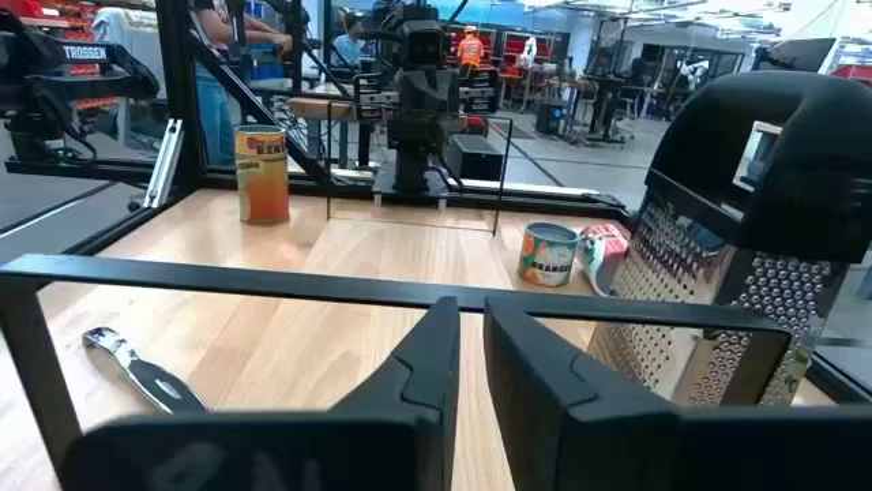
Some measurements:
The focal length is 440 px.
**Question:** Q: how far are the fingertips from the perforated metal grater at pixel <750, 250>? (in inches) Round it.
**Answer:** 6 inches.

